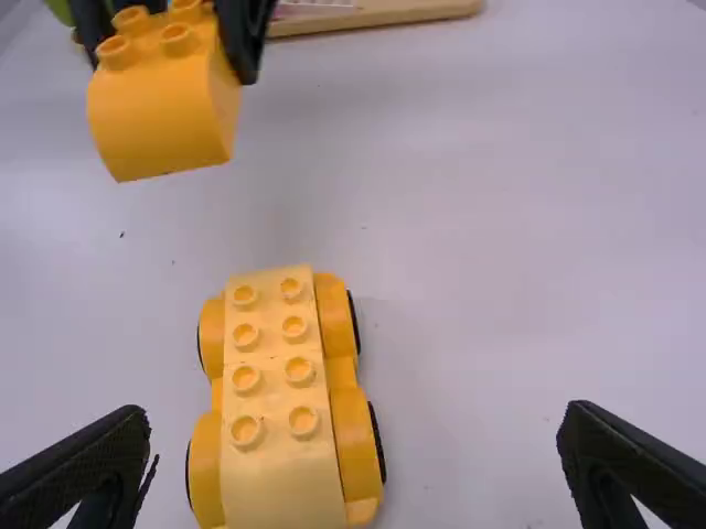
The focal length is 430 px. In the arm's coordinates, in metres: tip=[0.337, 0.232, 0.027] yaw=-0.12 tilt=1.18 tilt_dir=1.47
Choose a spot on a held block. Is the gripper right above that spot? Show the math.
Held block: pixel (167, 99)
Spot straight below the gripper: (363, 483)
Gap right in the image ≈ -0.044 m
Gap up in the image ≈ 0.061 m
Image right, in the arm's axes = (cos(yaw), sin(yaw)) = (cos(-0.12), sin(-0.12)) = (0.993, -0.120)
Image up, in the arm's axes = (-sin(yaw), cos(yaw)) = (0.120, 0.993)
Move = gap right × image right + gap up × image up = -0.044 × (0.993, -0.120) + 0.061 × (0.120, 0.993) = (-0.036, 0.066) m
Goal = tip + move = (0.337, 0.232) + (-0.036, 0.066) = (0.301, 0.298) m
Length of the move = √((-0.036)² + 0.066²) = 0.075 m
Lined up (within 0.02 m)? 0.075 ≥ 0.02, so no
